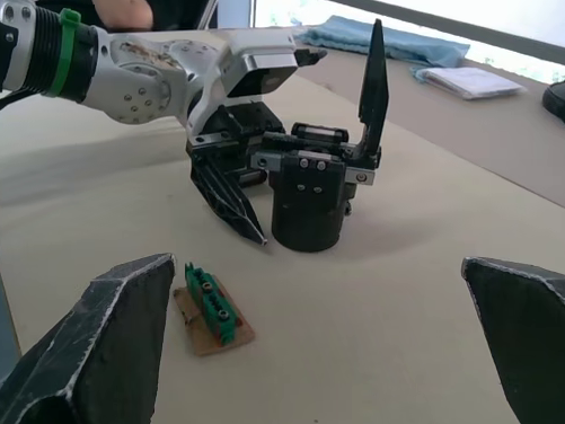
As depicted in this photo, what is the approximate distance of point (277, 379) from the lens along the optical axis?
0.648ft

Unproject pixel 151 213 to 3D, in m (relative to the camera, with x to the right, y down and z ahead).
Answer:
(-0.088, 0.002, 0.304)

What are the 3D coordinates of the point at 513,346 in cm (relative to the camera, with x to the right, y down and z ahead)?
(4.4, 2.6, 8.3)

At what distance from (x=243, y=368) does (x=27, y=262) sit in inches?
5.64

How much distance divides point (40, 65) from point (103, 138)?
105mm

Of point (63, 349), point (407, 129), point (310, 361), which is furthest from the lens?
point (407, 129)

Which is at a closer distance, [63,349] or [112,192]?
[63,349]

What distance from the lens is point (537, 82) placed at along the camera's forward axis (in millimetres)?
722

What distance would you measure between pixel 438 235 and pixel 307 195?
0.366 ft

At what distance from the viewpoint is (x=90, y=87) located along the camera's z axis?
32.4 centimetres

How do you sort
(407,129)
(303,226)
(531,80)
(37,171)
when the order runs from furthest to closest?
1. (531,80)
2. (407,129)
3. (37,171)
4. (303,226)

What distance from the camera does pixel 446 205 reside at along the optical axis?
1.149ft

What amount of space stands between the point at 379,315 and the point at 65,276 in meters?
0.173

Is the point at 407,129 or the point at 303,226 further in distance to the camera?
the point at 407,129

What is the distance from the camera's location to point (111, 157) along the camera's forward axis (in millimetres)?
373

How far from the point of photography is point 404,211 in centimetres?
33.7

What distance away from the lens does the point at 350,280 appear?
26.4cm

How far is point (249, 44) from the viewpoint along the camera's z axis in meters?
0.280

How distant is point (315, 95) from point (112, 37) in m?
0.278

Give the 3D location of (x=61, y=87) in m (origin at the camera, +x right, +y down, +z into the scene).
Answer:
(-0.155, -0.088, 0.317)

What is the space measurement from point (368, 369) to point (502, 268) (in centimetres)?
13.5

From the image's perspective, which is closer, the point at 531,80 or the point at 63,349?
the point at 63,349

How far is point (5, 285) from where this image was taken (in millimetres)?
238
